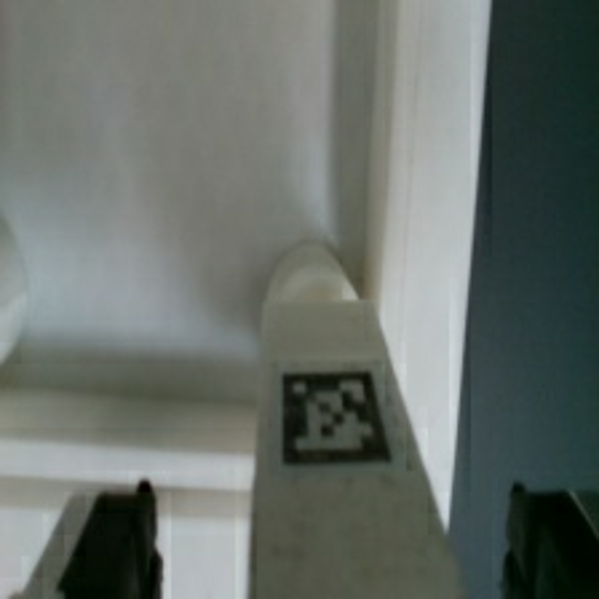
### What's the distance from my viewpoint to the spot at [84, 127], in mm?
About 138 millimetres.

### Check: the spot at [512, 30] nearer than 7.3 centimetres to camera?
No.

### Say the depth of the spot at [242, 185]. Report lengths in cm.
About 14.4 centimetres.

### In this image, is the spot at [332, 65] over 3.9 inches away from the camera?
Yes.

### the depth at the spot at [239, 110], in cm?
About 14.1 centimetres.

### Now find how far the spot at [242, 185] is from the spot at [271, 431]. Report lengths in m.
About 0.073 metres.

